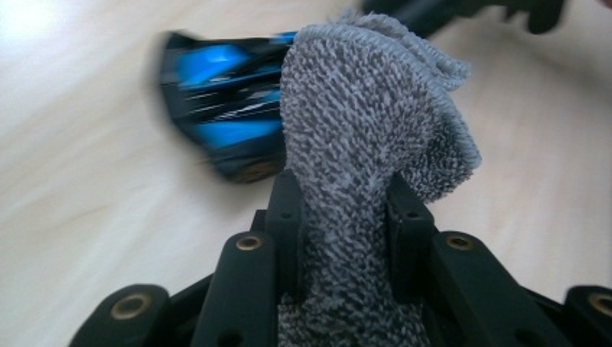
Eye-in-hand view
Compute the norm of the vector from the cloth at (361, 145) to the point at (322, 200). I need it in inches. Return JSON. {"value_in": 0.7}
Camera distance of the cloth at (361, 145)? I need it in inches. Return JSON. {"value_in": 3.2}
Please tell me the depth of the car at (223, 123) as seen from the camera. I need it in inches. Return JSON. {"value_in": 5.1}
If I'm looking through this camera, how far away is the point at (103, 139)? I need it in inches. Return JSON. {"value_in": 5.7}
From the viewpoint of this shot, is the point at (322, 200) under 1 inch away? Return JSON. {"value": false}
i need the depth for the point at (360, 265)
I need it in inches. Return JSON. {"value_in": 3.0}
What's the z-distance of the point at (192, 158) from the camera? I need it in inches. Return JSON. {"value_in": 6.0}
camera to the point at (163, 110) distance pls
I need it in inches. Return JSON. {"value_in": 4.9}
